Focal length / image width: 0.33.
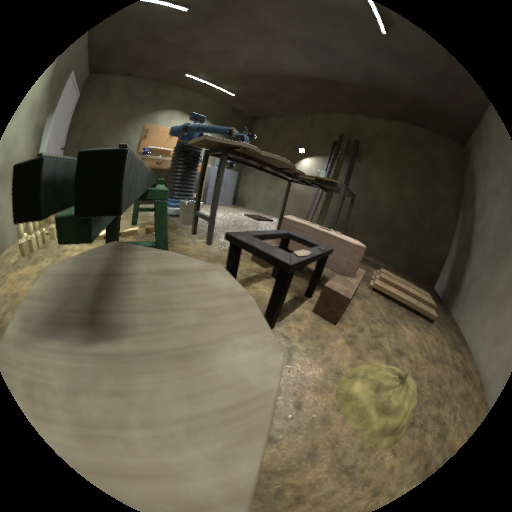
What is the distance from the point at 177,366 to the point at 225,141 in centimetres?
123.9

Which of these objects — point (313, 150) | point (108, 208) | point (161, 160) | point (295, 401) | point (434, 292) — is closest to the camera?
point (108, 208)

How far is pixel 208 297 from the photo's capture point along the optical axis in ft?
1.15

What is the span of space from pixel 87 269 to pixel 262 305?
27.23 inches

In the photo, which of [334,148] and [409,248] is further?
[334,148]

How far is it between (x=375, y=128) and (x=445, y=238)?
2303mm

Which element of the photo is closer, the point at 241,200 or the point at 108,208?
the point at 108,208

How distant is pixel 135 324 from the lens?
8.73 inches

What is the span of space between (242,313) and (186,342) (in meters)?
0.13

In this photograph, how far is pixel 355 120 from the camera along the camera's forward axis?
2.15m

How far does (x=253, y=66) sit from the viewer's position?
147.4 cm

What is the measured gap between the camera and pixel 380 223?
233.1 centimetres

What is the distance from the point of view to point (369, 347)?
1.850 ft

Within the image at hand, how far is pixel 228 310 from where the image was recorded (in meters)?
0.33

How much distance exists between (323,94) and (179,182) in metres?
2.94

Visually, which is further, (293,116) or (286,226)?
(293,116)

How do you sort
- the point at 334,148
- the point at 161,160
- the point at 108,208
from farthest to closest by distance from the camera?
the point at 334,148
the point at 161,160
the point at 108,208

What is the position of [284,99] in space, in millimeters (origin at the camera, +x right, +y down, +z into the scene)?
(595, -3268, 2428)

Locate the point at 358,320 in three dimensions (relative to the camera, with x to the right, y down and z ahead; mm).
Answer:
(553, 348, 752)

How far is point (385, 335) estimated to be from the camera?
25.31 inches

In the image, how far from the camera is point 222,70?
1610mm

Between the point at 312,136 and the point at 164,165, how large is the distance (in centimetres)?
303.2

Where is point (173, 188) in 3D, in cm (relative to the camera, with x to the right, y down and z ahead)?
(-101.3, -82.9, 179.6)
